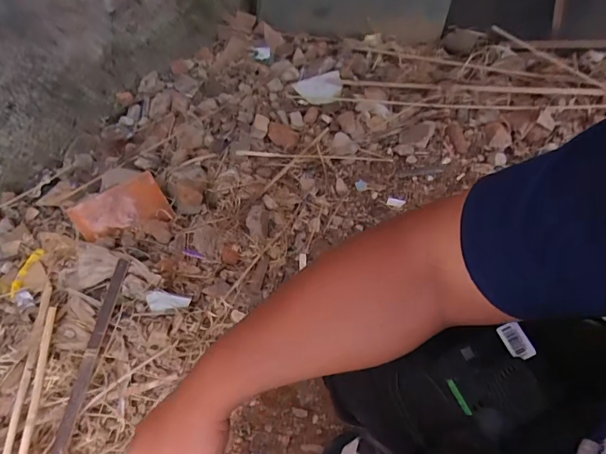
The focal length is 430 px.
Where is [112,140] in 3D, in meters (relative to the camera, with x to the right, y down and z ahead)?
(-0.566, -0.258, 1.269)

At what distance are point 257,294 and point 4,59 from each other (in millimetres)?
860

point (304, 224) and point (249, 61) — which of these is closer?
point (304, 224)

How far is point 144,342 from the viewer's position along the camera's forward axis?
827mm

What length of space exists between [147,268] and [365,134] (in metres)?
0.68

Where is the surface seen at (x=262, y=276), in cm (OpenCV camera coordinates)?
(-9.0, 11.0, 95.3)

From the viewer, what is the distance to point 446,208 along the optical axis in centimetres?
32.9

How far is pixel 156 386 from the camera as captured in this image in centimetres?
80.3

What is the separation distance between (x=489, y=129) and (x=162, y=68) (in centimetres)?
104.3

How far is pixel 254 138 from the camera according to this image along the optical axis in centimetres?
114.6

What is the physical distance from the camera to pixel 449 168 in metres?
1.09

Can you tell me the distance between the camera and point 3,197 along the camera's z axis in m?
1.13

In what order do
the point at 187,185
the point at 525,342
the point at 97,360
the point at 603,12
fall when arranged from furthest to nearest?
the point at 603,12
the point at 187,185
the point at 97,360
the point at 525,342

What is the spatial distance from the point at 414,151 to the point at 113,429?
924 millimetres

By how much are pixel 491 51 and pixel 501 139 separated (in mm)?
327

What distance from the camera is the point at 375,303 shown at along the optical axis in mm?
328

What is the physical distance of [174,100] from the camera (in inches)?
54.13

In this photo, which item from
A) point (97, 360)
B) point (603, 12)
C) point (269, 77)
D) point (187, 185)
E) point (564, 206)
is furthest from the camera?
point (269, 77)

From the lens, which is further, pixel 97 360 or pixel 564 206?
pixel 97 360

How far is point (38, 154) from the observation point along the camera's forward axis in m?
1.20

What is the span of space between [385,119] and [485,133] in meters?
0.26

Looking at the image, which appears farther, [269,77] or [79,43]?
[269,77]

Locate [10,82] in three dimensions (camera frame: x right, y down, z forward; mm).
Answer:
(-743, -367, 1085)
